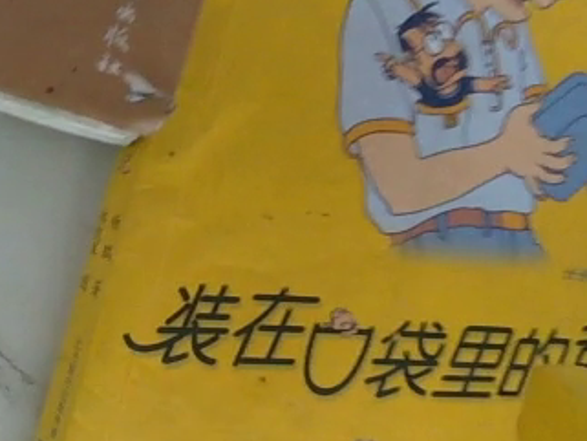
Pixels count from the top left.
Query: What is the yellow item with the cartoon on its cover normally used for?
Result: Reading
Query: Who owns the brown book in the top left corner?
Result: I can't tell from the photo who owns it.
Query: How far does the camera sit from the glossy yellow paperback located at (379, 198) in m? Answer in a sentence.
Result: The glossy yellow paperback located at (379, 198) sits about 0.140 m away.
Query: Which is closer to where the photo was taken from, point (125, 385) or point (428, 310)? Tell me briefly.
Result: Point (125, 385), it seems.
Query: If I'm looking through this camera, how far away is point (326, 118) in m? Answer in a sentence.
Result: Its depth is about 0.134 m.
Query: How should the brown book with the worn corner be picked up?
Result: Gently, avoiding the worn corner
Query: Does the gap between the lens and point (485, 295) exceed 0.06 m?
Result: Yes.
